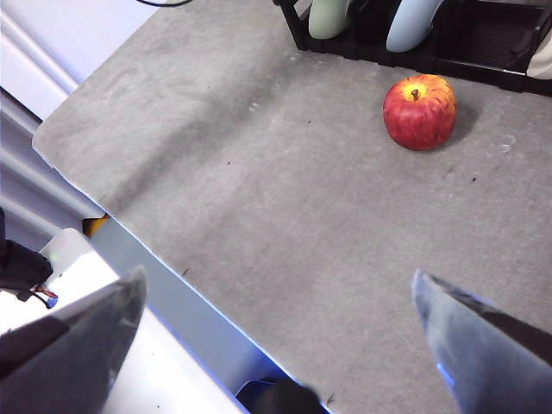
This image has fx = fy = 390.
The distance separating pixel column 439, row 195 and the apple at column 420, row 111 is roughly 8.5 centimeters.
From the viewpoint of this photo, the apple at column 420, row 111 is 37.7 centimeters away.
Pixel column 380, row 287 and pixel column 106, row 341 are 29.9 centimeters apart.
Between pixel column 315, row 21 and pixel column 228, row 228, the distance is 28.1 centimeters.
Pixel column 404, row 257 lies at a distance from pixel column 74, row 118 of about 66.3 centimeters.
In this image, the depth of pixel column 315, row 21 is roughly 49.1 centimeters.
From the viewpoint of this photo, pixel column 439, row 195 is 39.1 centimeters away.
